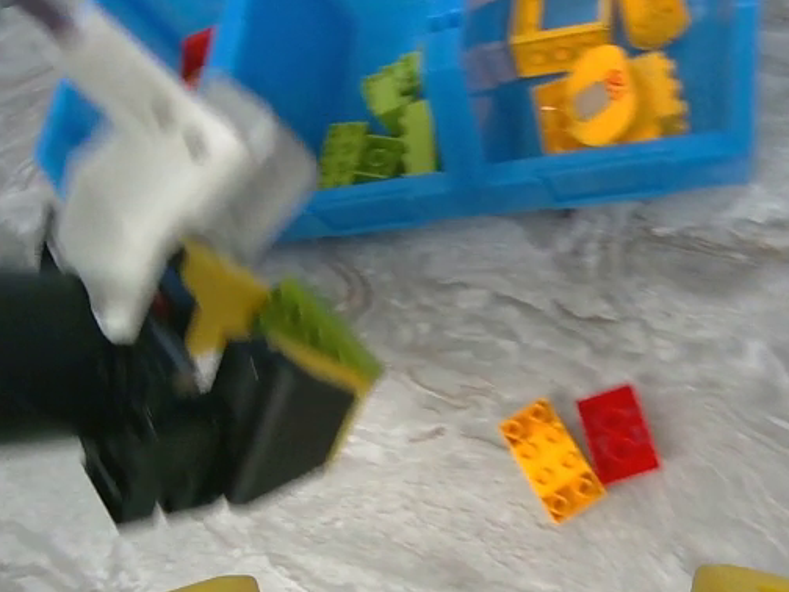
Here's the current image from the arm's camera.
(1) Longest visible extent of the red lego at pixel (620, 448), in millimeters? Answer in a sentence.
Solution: In real life, the red lego at pixel (620, 448) is about 45 millimeters long.
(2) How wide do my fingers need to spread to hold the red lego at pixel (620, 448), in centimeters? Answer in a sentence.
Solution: The physical width of the red lego at pixel (620, 448) comes out to 3.1 centimeters.
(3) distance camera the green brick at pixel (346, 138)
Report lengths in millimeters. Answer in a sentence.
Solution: From the viewpoint of this photo, the green brick at pixel (346, 138) is 447 millimeters away.
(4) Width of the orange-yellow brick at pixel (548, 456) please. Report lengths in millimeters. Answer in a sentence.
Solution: To fit around the orange-yellow brick at pixel (548, 456), the fingers should spread 31 millimeters.
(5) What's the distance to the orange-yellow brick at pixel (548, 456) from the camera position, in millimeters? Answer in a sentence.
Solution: From the lens, the orange-yellow brick at pixel (548, 456) is about 329 millimeters away.
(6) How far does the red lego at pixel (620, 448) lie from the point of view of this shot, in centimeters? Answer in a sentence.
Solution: From where the picture was taken, the red lego at pixel (620, 448) is about 31.5 centimeters away.
